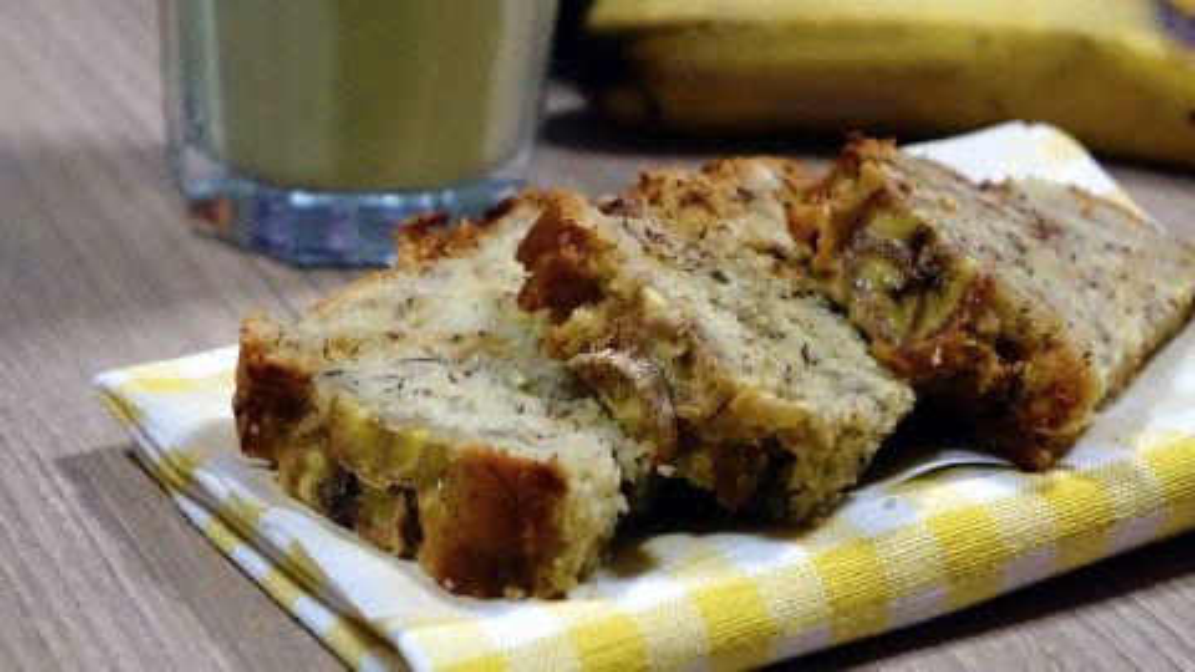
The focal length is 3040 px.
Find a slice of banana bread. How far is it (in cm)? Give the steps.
Location: (444, 416)
Edge pixels: (250, 317), (603, 546)
Apparent size = sqrt((603 - 250)^2 + (546 - 317)^2) = 421 px
Real size ≈ 7.8 cm
Distance = focal length * real size / apparent size = 3040 * 7.8 / 421 = 56.3 cm
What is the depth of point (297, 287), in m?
0.719
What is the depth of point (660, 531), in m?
0.569
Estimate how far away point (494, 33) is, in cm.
72.3
